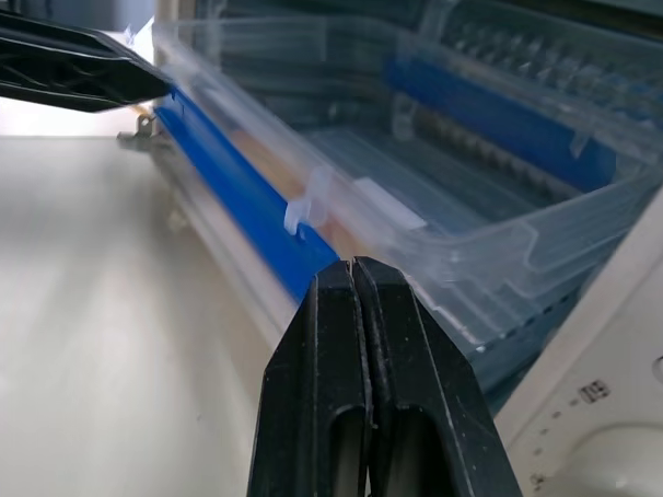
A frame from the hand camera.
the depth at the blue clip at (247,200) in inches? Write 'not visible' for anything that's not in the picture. 6.1
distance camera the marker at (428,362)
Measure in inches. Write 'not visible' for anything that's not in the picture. not visible
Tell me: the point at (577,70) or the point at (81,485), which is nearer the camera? point at (81,485)
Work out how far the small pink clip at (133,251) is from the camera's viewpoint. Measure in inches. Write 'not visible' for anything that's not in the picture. not visible
